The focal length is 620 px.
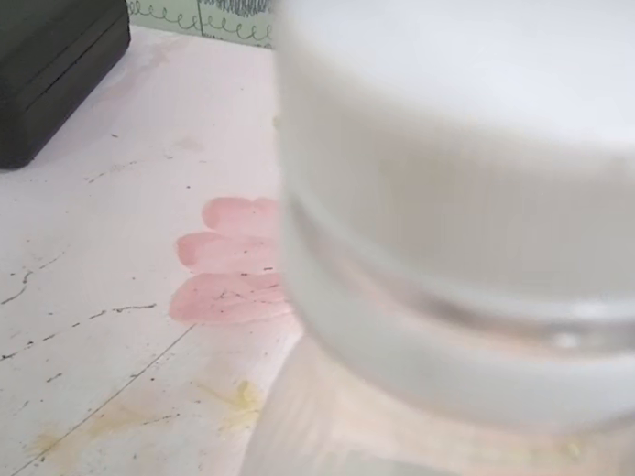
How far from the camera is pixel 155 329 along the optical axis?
310mm

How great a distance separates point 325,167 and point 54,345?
0.284 m

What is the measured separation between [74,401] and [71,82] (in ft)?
0.794

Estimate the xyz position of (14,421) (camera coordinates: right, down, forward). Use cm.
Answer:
(-12.0, 7.1, 27.3)

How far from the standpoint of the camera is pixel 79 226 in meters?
0.369

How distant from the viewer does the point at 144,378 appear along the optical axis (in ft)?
0.942

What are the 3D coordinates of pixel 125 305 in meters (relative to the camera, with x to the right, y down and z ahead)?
(-0.090, 0.032, 0.322)

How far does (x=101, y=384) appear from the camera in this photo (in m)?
0.286

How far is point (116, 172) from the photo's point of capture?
410 mm

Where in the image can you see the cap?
[545,126]

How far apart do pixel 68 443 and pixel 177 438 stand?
4.1cm

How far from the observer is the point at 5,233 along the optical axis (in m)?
0.366

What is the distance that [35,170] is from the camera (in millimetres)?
411

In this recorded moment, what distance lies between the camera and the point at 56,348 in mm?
302
